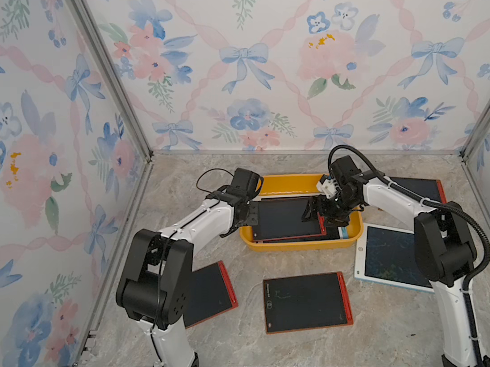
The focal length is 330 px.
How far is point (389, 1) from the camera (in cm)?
86.7
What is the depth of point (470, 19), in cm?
89.8
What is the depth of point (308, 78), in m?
1.040
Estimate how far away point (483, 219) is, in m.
1.061
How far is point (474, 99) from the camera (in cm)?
108.9
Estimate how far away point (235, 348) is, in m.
0.816
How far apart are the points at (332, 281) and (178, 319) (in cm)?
50.7
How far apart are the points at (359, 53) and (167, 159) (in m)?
0.747
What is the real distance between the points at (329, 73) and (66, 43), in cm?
70.3
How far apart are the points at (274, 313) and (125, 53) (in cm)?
84.1
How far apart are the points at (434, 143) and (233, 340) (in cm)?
96.5
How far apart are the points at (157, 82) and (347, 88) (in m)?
0.599
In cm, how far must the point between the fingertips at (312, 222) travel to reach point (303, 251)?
8.8
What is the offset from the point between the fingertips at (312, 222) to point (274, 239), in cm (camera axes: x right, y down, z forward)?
-11.2, 4.8, -2.0
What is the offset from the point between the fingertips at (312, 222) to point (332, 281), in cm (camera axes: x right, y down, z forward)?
5.0, 15.4, -7.4
